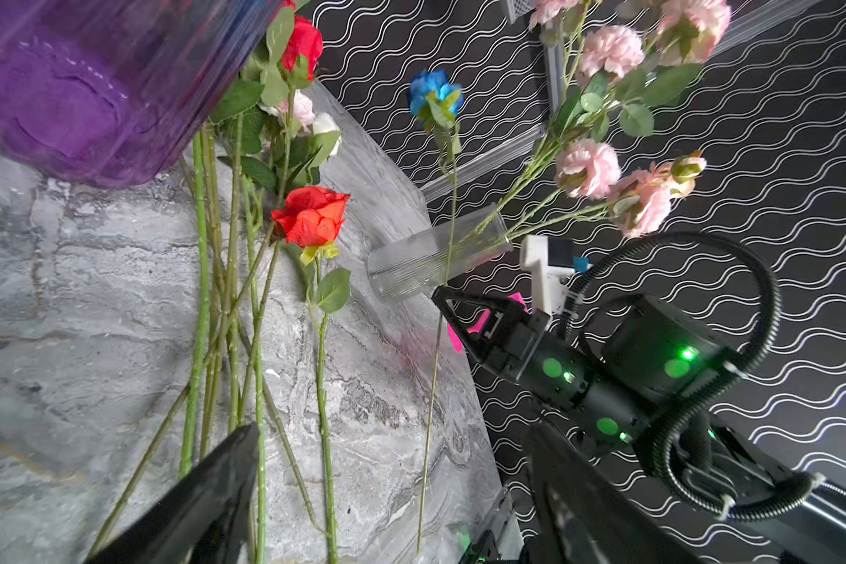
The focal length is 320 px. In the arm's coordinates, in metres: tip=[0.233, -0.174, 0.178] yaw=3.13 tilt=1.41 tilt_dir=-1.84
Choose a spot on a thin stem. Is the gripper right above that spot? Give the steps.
Thin stem: at (108, 525)
Where the gripper would land: (101, 514)
Offset right in the picture ≈ 0.005 m
Offset up in the picture ≈ -0.003 m
Picture right, in the arm's axes = (cos(yaw), sin(yaw)) = (cos(3.13), sin(3.13)) = (-1.000, 0.012)
Picture up, in the arm's axes = (-sin(yaw), cos(yaw)) = (-0.012, -1.000)
Move = offset right × picture right + offset up × picture up = 0.005 × (-1.000, 0.012) + (-0.003) × (-0.012, -1.000) = (-0.005, 0.003) m
New position = tip + move = (0.233, -0.174) + (-0.005, 0.003) = (0.228, -0.171) m
Distance to move = √((-0.005)² + 0.003²) = 0.006 m
Lined up (within 0.02 m)? 0.006 < 0.02, so yes
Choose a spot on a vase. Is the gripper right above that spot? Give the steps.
Vase: at (406, 267)
Where the gripper would land: (101, 514)
Offset right in the picture ≈ 0.198 m
Offset up in the picture ≈ 0.293 m
Picture right, in the arm's axes = (cos(yaw), sin(yaw)) = (cos(3.13), sin(3.13)) = (-1.000, 0.012)
Picture up, in the arm's axes = (-sin(yaw), cos(yaw)) = (-0.012, -1.000)
Move = offset right × picture right + offset up × picture up = 0.198 × (-1.000, 0.012) + 0.293 × (-0.012, -1.000) = (-0.202, -0.291) m
New position = tip + move = (0.233, -0.174) + (-0.202, -0.291) = (0.031, -0.465) m
Distance to move = √((-0.202)² + (-0.291)²) = 0.354 m
Lined up (within 0.02 m)? 0.354 ≥ 0.02, so no
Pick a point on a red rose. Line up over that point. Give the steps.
Red rose: at (309, 218)
Where the gripper would land: (101, 514)
Offset right in the picture ≈ 0.020 m
Offset up in the picture ≈ 0.200 m
Picture right, in the arm's axes = (cos(yaw), sin(yaw)) = (cos(3.13), sin(3.13)) = (-1.000, 0.012)
Picture up, in the arm's axes = (-sin(yaw), cos(yaw)) = (-0.012, -1.000)
Move = offset right × picture right + offset up × picture up = 0.020 × (-1.000, 0.012) + 0.200 × (-0.012, -1.000) = (-0.022, -0.200) m
New position = tip + move = (0.233, -0.174) + (-0.022, -0.200) = (0.211, -0.374) m
Distance to move = √((-0.022)² + (-0.200)²) = 0.201 m
Lined up already (within 0.02 m)? 0.201 ≥ 0.02, so no
